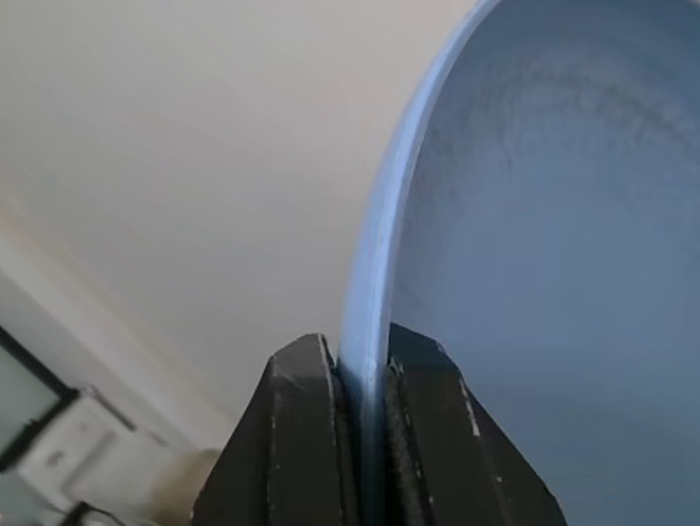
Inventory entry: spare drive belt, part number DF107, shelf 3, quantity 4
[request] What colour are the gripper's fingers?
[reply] Black
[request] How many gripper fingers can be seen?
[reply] Two
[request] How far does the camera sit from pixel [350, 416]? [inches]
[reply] 3.1in.
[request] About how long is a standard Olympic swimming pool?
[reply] 50 metres
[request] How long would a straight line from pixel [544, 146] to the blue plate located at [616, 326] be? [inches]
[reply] 1.7in.
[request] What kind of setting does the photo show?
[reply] It shows an indoor room with a plain, pale wall or ceiling in the background.
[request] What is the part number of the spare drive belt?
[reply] DF107
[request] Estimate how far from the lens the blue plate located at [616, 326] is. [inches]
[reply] 6.4in.
